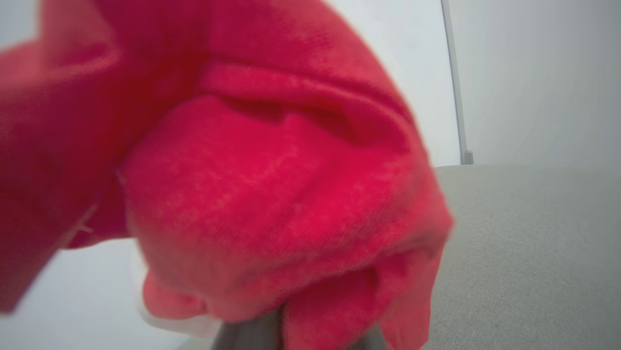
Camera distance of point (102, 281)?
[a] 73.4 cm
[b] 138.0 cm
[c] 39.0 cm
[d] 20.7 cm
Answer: c
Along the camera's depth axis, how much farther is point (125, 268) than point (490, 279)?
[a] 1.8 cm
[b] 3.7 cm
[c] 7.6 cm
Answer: c
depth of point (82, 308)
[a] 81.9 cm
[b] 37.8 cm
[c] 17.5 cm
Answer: b
